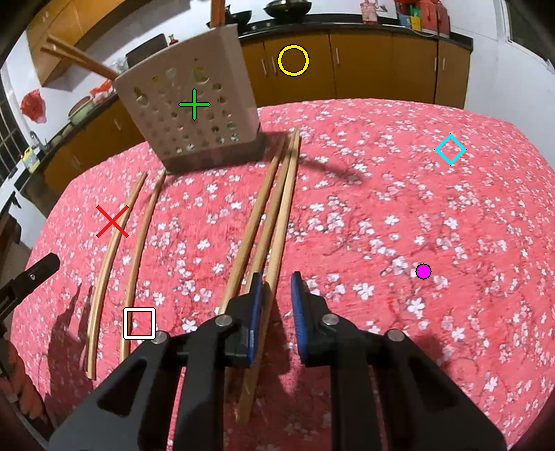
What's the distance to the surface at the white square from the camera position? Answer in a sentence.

The distance from the camera to the surface at the white square is 12.6cm.

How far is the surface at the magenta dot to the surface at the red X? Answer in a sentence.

The vector from the surface at the magenta dot to the surface at the red X has a length of 31.9cm.

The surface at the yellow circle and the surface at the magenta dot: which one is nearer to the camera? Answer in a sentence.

Comparing the surface at the yellow circle with the surface at the magenta dot, the nearer to the camera is the surface at the magenta dot.

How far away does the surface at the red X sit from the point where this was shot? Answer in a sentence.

In this image, the depth of the surface at the red X is roughly 21.0cm.

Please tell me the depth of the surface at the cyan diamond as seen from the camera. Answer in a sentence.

The depth of the surface at the cyan diamond is 17.9cm.

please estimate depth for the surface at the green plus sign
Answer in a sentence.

From where the picture was taken, the surface at the green plus sign is about 16.2cm away.

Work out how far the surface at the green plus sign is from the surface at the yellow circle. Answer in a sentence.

The estimated distance from the surface at the yellow circle to the surface at the green plus sign is 114.4cm.

